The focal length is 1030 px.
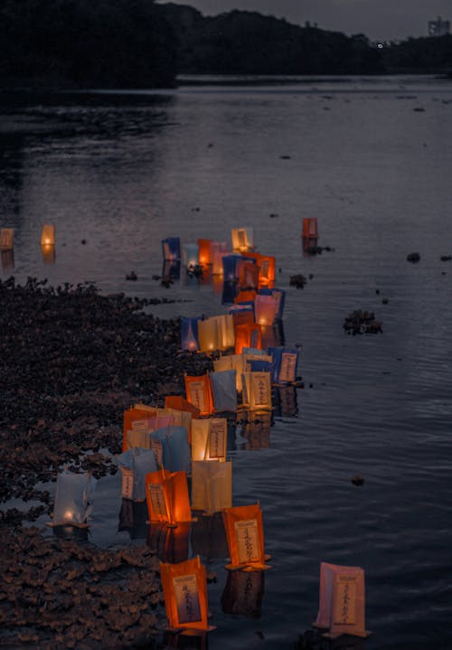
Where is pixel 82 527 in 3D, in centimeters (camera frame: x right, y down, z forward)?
(-152, 215, 1097)

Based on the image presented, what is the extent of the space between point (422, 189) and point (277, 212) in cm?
906

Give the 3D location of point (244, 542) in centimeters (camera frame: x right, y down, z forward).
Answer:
(18, 213, 1009)

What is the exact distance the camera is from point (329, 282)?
23.9 metres

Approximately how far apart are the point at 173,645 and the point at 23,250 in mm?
20112

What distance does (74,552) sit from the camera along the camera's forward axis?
1029 cm

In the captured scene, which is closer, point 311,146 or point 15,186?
point 15,186

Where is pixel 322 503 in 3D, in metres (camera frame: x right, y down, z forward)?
(1.09, 2.02, 11.65)

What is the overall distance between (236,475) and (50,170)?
37.0 m

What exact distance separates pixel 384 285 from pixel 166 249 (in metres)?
5.84

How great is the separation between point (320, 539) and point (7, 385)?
6746 millimetres

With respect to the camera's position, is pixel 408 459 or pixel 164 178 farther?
pixel 164 178

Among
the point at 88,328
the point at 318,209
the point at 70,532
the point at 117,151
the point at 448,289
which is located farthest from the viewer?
the point at 117,151

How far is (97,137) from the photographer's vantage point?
66.1 meters

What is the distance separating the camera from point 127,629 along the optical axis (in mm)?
8930

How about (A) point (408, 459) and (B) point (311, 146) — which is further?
(B) point (311, 146)

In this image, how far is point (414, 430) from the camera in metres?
14.1

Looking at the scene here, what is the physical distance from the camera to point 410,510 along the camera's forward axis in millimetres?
11516

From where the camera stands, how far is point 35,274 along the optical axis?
24.5 metres

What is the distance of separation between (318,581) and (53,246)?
19947 millimetres

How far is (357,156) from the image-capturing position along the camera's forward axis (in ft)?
184

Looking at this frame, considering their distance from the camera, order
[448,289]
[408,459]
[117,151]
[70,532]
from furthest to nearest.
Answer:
[117,151], [448,289], [408,459], [70,532]

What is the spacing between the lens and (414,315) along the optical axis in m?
20.7
